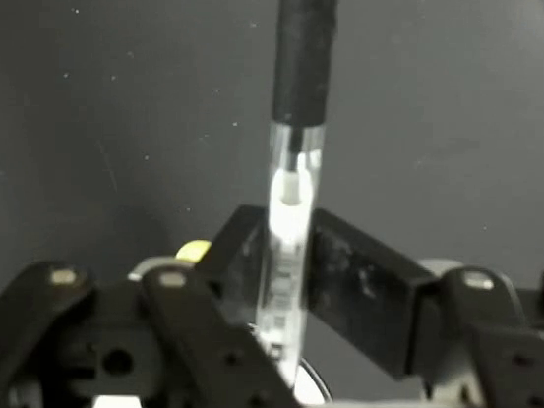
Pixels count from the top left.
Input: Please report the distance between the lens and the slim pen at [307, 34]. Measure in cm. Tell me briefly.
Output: Estimated at 14.1 centimeters.
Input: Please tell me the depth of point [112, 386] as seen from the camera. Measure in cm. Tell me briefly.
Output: Approximately 10.6 centimeters.
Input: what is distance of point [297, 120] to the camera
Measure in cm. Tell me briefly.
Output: I'd estimate 14.9 centimeters.
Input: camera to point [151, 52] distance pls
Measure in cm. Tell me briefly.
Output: Looks like 35.7 centimeters.
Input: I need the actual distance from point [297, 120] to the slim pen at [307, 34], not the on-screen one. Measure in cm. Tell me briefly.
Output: The distance is about 1.7 centimeters.
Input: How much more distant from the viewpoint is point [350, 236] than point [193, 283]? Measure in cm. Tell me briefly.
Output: Around 2.8 centimeters deeper.
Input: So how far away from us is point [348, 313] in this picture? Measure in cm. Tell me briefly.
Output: 14.3 centimeters or so.
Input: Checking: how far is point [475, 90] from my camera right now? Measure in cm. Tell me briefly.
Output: About 41.3 centimeters from the camera.
